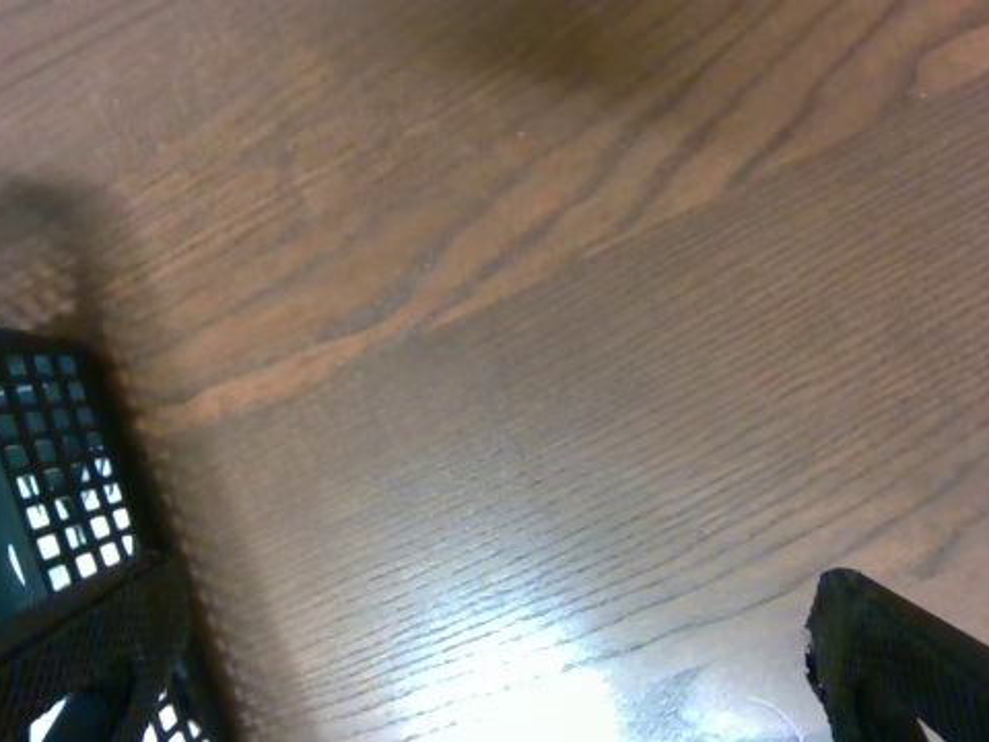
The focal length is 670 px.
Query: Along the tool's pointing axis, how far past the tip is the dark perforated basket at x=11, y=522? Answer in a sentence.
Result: The approach-axis offset between the TCP and the dark perforated basket at x=11, y=522 is 12 cm.
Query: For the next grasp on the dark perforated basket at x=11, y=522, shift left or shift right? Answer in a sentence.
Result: Compared with the jaws, the dark perforated basket at x=11, y=522 is off to the left.
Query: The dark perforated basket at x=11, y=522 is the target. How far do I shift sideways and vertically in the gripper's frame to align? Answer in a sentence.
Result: To center the dark perforated basket at x=11, y=522 on the tool axis, the gripper moves 17 cm left and 8 cm down.
